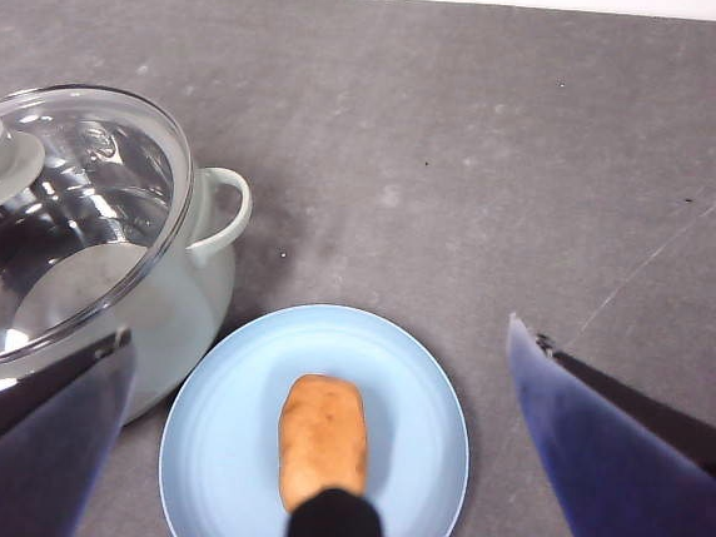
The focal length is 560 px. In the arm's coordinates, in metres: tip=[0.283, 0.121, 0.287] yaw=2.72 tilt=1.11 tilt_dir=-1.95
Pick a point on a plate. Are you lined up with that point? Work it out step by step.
Plate: at (224, 505)
Spot straight below the gripper: below the image
Gap right in the image ≈ -0.082 m
Gap up in the image ≈ 0.046 m
Image right, in the arm's axes = (cos(yaw), sin(yaw)) = (cos(2.72), sin(2.72)) = (-0.912, 0.409)
Image up, in the arm's axes = (-sin(yaw), cos(yaw)) = (-0.409, -0.912)
Move = gap right * image right + gap up * image up = -0.082 * (-0.912, 0.409) + 0.046 * (-0.409, -0.912) = (0.056, -0.075) m
New position = tip + move = (0.283, 0.121) + (0.056, -0.075) = (0.339, 0.046) m
Length of the move = sqrt(0.056^2 + (-0.075)^2) = 0.094 m
Lined up (within 0.02 m)? 0.094 >= 0.02, so no
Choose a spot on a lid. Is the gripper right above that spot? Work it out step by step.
Lid: at (53, 193)
Spot straight below the gripper: below the image
Gap right in the image ≈ -0.233 m
Gap up in the image ≈ 0.261 m
Image right, in the arm's axes = (cos(yaw), sin(yaw)) = (cos(2.72), sin(2.72)) = (-0.912, 0.409)
Image up, in the arm's axes = (-sin(yaw), cos(yaw)) = (-0.409, -0.912)
Move = gap right * image right + gap up * image up = -0.233 * (-0.912, 0.409) + 0.261 * (-0.409, -0.912) = (0.106, -0.333) m
New position = tip + move = (0.283, 0.121) + (0.106, -0.333) = (0.389, -0.212) m
Length of the move = sqrt(0.106^2 + (-0.333)^2) = 0.349 m
Lined up (within 0.02 m)? 0.349 >= 0.02, so no
